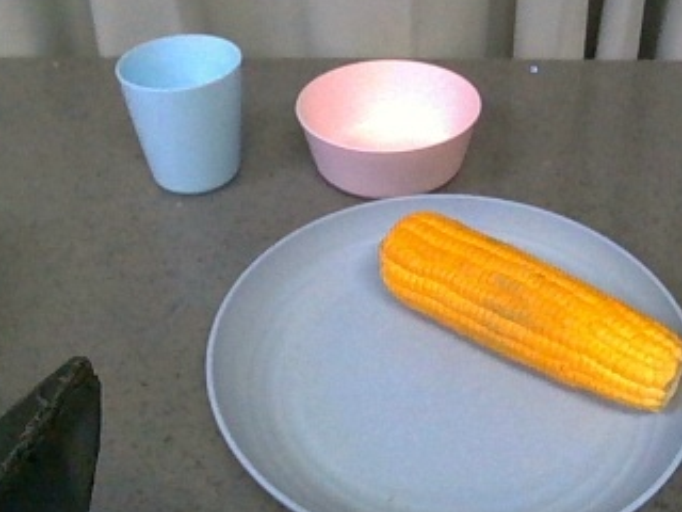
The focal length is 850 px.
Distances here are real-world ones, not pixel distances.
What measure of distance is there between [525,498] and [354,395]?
9.2cm

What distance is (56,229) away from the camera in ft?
1.745

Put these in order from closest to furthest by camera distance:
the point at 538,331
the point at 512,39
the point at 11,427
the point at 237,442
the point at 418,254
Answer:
1. the point at 11,427
2. the point at 237,442
3. the point at 538,331
4. the point at 418,254
5. the point at 512,39

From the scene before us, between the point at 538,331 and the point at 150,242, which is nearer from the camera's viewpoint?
the point at 538,331

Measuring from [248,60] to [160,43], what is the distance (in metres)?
0.186

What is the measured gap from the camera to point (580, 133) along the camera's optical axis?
606 mm

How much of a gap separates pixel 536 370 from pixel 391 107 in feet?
0.836

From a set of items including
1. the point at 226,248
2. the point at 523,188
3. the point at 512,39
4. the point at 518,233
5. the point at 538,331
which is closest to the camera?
the point at 538,331

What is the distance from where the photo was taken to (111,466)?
386mm

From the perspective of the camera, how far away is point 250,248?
0.510 metres

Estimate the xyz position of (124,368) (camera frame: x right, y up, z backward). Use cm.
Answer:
(-10.7, -5.5, -43.4)

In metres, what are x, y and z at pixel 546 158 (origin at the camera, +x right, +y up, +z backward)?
(0.142, 0.067, -0.579)

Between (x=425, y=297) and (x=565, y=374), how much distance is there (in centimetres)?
7.6

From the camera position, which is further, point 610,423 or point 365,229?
point 365,229

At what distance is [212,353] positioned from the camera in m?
0.400

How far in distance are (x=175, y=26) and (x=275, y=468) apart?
45.6 centimetres

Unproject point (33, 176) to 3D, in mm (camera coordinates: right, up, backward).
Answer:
(-209, 55, -584)

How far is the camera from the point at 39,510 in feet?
0.285

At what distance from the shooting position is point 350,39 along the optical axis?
700 mm

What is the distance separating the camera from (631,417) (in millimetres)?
383

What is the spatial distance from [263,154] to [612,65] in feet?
1.037

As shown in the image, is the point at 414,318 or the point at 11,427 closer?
the point at 11,427

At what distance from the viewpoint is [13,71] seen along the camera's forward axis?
0.724 m
